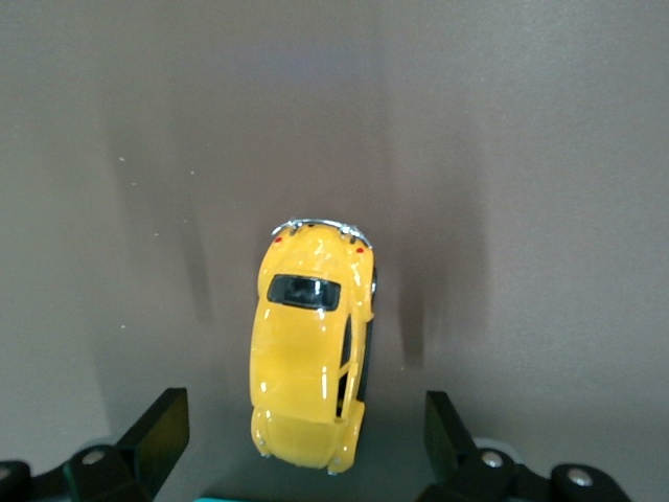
Query: Depth of pixel column 481, row 463 from the viewer? In inches, please.
Result: 4 inches
Query: How far is pixel column 481, row 463 away from pixel column 198, row 146? In inches, please.
Result: 6 inches
Query: how far away is pixel column 536, row 365 from the camera in this shot
In inches, please.
Result: 6 inches
Query: Could you estimate how far pixel column 198, row 146 is from the camera? In inches, please.
Result: 7 inches
Query: Tell me the distance between pixel column 471, row 103 and pixel column 536, row 365. In inches, please.
Result: 4 inches
